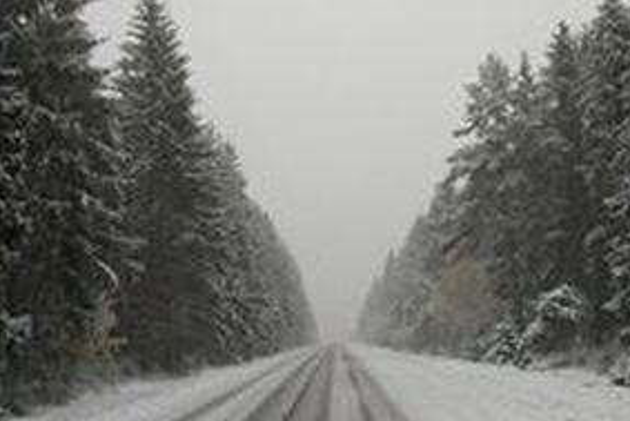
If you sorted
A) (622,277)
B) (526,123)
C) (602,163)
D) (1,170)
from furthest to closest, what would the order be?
(526,123)
(602,163)
(622,277)
(1,170)

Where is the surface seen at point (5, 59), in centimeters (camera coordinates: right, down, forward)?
(-669, -326, 2198)

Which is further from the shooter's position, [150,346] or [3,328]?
[150,346]

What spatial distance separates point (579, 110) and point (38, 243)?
2487 cm

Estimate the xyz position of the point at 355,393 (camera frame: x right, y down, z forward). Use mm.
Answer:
(1056, 4802, 26006)

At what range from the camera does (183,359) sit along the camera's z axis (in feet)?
132

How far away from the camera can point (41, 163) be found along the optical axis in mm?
23111

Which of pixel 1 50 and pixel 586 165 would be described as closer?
pixel 1 50

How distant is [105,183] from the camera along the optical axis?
90.6 ft

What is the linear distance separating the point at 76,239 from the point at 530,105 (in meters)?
29.2

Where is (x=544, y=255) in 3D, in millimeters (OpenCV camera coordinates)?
(10186, 1984, 44000)

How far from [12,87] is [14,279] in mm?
5751

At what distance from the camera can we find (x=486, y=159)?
50.6 m

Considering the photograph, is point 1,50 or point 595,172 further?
point 595,172

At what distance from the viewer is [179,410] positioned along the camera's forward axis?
831 inches

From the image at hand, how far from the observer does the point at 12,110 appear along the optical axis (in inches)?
713

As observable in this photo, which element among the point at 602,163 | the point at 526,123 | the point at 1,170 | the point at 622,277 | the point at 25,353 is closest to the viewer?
the point at 1,170

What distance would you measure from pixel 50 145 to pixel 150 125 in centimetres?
1517

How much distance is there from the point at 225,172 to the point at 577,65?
24384 millimetres

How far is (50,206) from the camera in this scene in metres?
23.3

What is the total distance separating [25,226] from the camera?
18.9 metres

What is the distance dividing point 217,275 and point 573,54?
18121 mm

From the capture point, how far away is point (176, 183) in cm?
3892
